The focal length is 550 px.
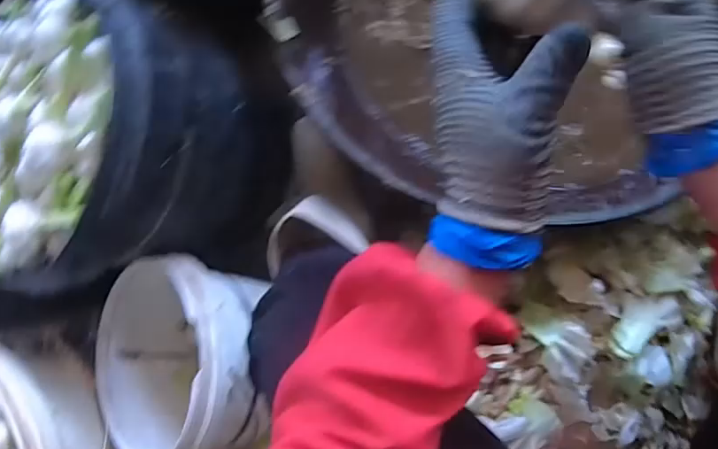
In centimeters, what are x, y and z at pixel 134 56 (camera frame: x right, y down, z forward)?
(-21.2, -16.9, 47.8)

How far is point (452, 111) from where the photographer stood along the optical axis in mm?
281

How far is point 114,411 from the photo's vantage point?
68.2 centimetres

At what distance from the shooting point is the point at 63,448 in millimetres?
603

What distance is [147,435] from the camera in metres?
0.69

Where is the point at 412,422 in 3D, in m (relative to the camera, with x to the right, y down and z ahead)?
(0.029, 0.105, 0.278)

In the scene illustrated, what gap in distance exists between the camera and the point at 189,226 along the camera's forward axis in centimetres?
66.7

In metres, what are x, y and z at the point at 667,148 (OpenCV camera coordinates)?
(0.167, -0.048, 0.264)

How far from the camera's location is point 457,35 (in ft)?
0.93

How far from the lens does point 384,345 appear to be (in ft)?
0.95

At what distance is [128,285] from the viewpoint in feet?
2.28

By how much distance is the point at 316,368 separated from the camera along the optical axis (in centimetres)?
29.9

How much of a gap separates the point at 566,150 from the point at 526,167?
41.6cm

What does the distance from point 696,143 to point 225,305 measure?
1.676 ft
